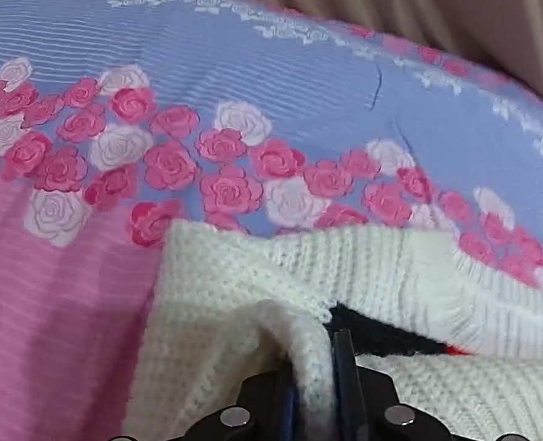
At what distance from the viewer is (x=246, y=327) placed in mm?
113

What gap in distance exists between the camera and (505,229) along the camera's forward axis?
24.5 cm

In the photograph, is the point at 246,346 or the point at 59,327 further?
the point at 59,327

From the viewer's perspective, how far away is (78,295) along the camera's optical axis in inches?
5.89

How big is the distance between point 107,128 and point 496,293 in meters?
0.257

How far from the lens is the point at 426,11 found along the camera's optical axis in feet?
1.353

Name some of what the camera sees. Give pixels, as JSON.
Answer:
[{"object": "white knit sweater", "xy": [469, 399]}]

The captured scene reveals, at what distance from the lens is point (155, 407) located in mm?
115

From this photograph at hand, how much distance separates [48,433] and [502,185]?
34.1 centimetres

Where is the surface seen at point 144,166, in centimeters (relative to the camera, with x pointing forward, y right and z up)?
(20.2, -7.0, 3.0)

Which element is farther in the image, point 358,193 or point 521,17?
point 521,17

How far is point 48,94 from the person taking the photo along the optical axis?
22.6 centimetres

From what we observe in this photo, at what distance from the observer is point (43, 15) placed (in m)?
0.287

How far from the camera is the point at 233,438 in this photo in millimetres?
71

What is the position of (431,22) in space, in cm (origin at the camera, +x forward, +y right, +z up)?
(42.4, 20.1, 26.7)

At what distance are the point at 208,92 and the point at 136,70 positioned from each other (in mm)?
59

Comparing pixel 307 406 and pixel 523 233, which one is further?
pixel 523 233

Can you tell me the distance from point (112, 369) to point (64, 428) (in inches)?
1.28
